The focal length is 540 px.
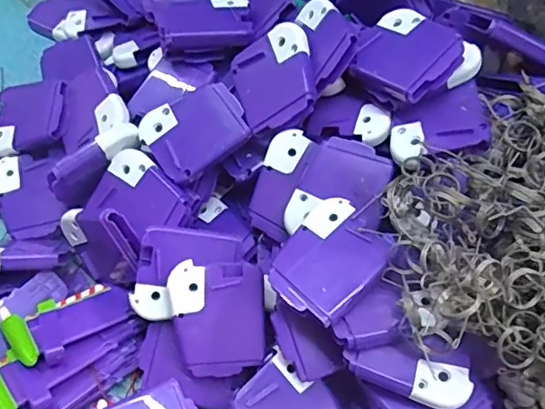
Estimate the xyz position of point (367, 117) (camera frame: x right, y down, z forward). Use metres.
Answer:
(0.057, -0.052, 0.323)

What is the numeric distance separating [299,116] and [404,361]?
147 mm

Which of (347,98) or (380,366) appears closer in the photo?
(380,366)

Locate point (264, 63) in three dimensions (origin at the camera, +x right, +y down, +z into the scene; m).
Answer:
(-0.005, -0.087, 0.333)

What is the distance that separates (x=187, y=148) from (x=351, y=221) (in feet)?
0.369

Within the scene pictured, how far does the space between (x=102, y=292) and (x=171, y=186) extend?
0.081 meters

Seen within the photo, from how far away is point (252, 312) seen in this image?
303 millimetres

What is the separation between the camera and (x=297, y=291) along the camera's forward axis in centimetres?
27.0

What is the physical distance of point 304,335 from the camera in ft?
0.961

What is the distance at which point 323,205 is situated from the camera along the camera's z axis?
29.5 cm

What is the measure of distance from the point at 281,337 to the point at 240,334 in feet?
0.078

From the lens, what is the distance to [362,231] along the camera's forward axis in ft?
0.926

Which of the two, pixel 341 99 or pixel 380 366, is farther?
pixel 341 99

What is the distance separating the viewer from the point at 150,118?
337 millimetres

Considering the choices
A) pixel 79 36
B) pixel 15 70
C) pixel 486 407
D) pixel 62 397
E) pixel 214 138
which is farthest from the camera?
pixel 15 70

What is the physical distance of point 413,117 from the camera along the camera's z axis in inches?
12.23

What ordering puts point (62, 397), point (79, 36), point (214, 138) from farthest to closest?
point (79, 36) > point (214, 138) > point (62, 397)

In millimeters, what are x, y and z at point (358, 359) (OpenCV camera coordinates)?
(43, 77, 271)

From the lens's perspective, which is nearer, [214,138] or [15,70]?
[214,138]

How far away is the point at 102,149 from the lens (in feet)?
1.080

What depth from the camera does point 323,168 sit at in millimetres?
308

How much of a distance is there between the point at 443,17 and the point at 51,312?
30.8cm

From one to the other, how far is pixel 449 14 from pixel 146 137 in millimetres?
212
